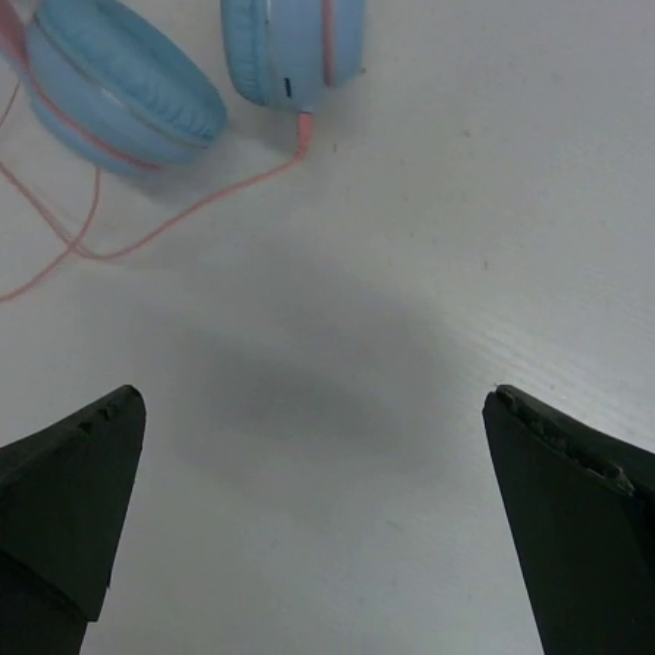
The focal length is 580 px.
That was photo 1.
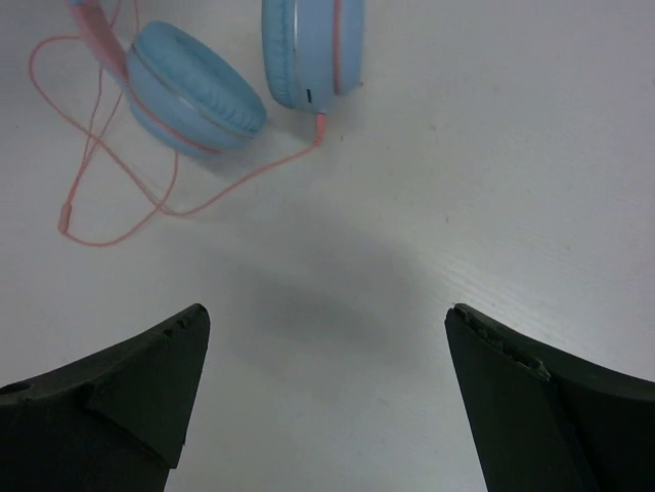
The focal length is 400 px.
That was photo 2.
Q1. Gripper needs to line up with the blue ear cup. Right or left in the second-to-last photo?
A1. Left.

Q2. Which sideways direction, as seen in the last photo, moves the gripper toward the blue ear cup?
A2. Left.

